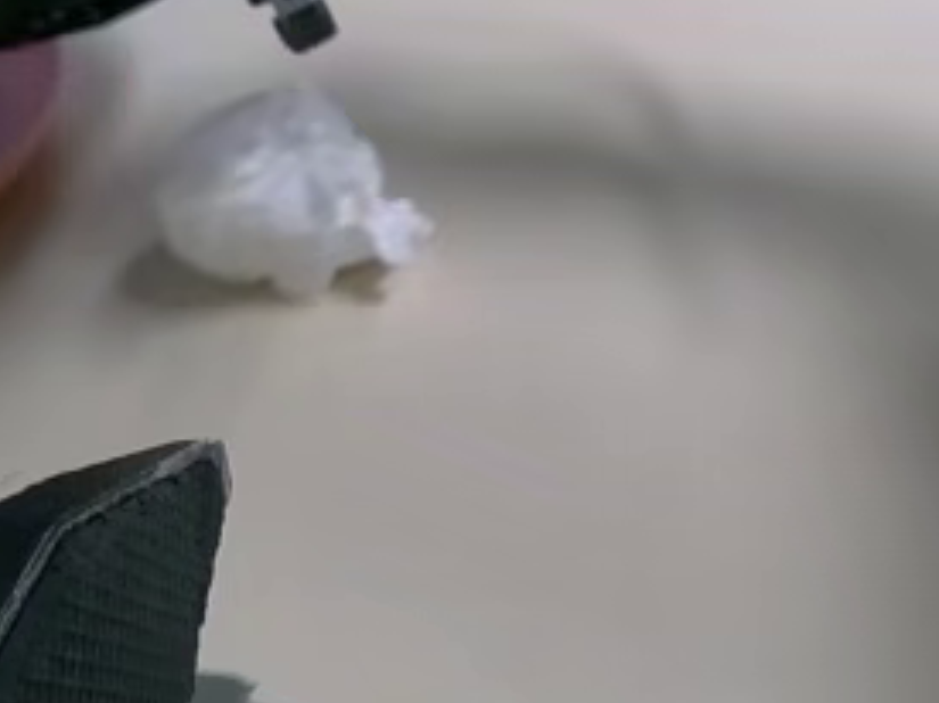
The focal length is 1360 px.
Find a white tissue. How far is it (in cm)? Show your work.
Position in the image: (271, 192)
Edges: (203, 270), (369, 143)
Size in pixels = √((369 − 203)² + (270 − 143)²) = 209 px
Real size ≈ 5.4 cm
Distance from the camera = focal length × real size ÷ size in pixels = 1360 × 5.4 ÷ 209 = 35.1 cm
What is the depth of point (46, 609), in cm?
7.1
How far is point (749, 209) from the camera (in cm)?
36.5
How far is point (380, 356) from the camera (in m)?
0.326
